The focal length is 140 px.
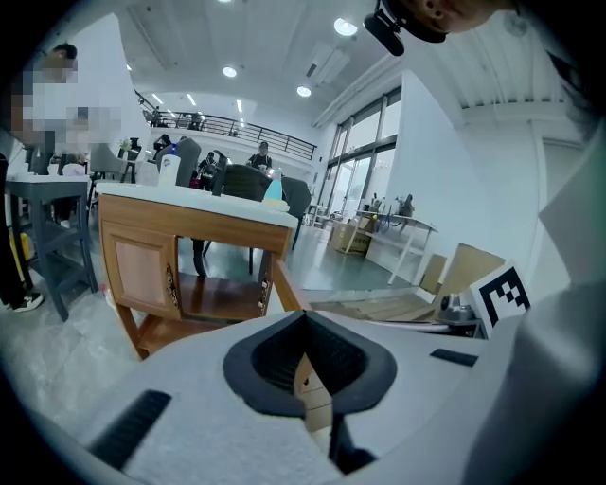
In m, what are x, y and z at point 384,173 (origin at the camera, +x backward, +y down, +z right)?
(-2.816, -1.500, 1.858)

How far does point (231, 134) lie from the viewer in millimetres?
4851

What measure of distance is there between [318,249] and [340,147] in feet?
15.038

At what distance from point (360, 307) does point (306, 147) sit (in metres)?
6.787

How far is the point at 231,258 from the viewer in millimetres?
1090

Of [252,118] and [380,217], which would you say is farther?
[252,118]

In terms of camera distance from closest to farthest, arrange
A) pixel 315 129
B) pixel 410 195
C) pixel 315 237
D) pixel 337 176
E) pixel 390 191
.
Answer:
pixel 410 195 → pixel 390 191 → pixel 315 237 → pixel 337 176 → pixel 315 129

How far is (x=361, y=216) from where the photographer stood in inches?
87.99

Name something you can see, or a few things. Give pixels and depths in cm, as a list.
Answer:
- dark handle (171, 285): 30.1 cm

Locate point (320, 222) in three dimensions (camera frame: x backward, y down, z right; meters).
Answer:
(-5.022, -0.635, 0.629)

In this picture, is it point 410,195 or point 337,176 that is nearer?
point 410,195

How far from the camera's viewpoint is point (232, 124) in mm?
4726

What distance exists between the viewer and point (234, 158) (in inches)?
202.67

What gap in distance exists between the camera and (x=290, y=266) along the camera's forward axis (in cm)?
125.6

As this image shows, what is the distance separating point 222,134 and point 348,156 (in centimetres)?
501.0

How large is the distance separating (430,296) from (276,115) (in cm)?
776.1

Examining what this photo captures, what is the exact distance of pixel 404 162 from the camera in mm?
2045

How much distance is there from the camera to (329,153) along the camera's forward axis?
5230 mm
